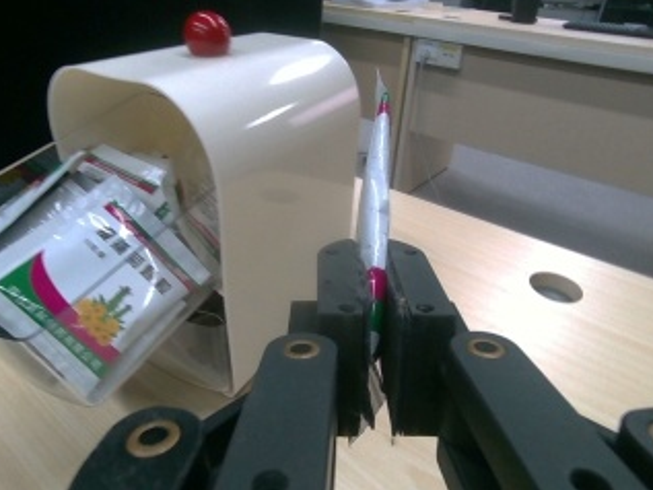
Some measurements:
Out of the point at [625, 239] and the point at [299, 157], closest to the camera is the point at [299, 157].
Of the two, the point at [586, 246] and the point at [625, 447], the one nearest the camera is the point at [625, 447].
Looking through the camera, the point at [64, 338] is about 0.188m away.
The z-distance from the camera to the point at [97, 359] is 0.196m.
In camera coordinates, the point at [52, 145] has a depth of 0.261m.
